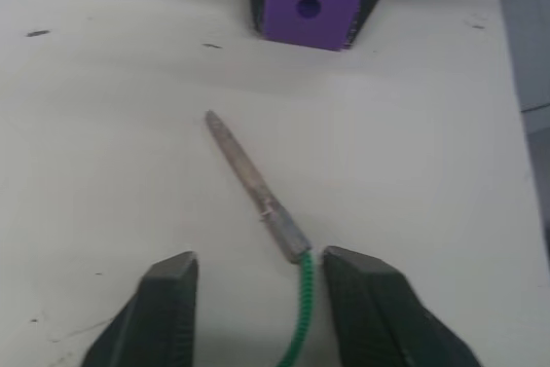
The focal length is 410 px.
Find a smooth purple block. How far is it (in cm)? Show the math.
Pixel: (290, 21)
Edges: (264, 5), (355, 15)
Apparent span = √((355 - 264)² + (15 - 5)²) = 92 px
Physical span ≈ 2.9 cm
Depth = focal length · physical span / apparent span = 410 · 2.9 / 92 = 12.9 cm
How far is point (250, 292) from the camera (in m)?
0.099
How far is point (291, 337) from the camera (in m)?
0.094
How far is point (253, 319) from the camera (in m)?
0.096
